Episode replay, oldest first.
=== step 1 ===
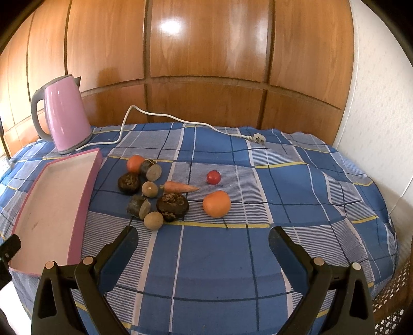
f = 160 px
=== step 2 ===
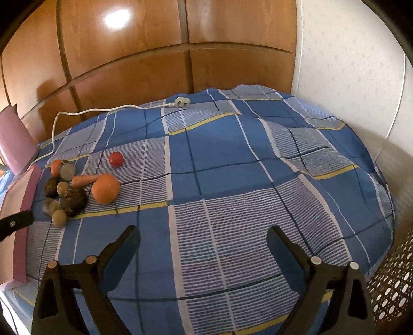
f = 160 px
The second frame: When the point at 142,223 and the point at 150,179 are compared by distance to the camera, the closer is the point at 142,223.
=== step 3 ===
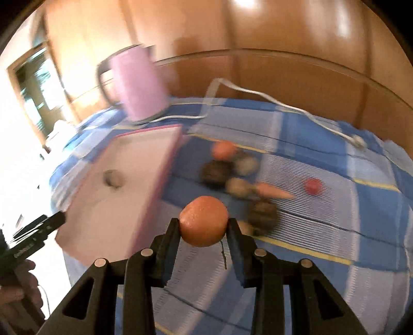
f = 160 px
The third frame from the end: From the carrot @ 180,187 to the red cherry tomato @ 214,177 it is 61 millimetres.
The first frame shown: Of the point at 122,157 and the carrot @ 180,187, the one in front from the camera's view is the carrot @ 180,187.
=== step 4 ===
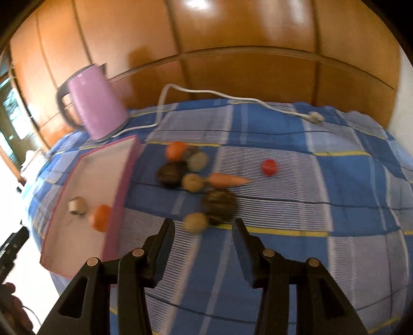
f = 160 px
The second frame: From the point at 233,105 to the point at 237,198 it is 272 millimetres.
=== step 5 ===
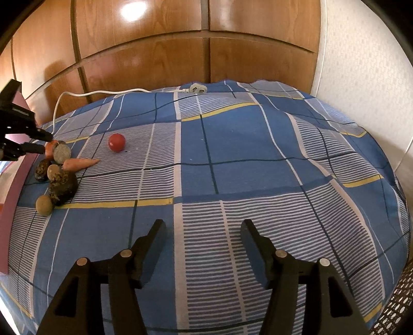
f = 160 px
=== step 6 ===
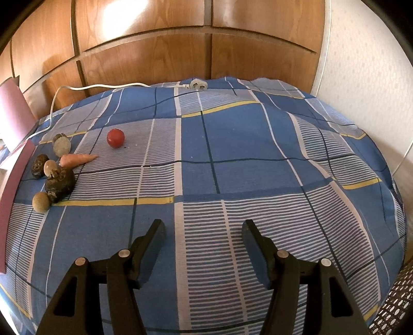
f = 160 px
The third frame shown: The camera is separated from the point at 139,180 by 261 millimetres.
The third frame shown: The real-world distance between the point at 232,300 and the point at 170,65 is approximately 630 millimetres.
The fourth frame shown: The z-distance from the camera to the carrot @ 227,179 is 215 millimetres.
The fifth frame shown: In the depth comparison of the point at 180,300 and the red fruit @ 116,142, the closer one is the point at 180,300.
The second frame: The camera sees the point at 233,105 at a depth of 355 millimetres.
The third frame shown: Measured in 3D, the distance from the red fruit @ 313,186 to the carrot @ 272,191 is 64 millimetres.
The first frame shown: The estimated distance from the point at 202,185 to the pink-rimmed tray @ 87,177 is 210 millimetres.
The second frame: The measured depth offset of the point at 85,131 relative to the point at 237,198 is 162 millimetres.
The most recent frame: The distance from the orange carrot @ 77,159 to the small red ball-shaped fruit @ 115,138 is 62 millimetres.
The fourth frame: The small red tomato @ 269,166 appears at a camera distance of 212 millimetres.
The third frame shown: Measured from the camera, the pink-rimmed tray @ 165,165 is 244 millimetres away.
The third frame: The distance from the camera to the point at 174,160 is 287 millimetres.
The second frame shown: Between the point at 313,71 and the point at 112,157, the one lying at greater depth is the point at 313,71.
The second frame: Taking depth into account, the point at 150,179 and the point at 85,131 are 322 millimetres apart.
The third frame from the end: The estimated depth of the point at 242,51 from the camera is 305 millimetres.
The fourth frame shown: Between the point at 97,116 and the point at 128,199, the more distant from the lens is the point at 97,116.
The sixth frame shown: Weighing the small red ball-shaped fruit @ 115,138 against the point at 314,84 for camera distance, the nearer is the small red ball-shaped fruit @ 115,138.
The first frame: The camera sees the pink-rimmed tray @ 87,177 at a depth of 226 millimetres.
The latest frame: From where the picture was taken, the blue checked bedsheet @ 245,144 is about 191 millimetres away.
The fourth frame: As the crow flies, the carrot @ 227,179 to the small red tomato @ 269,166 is 64 millimetres.
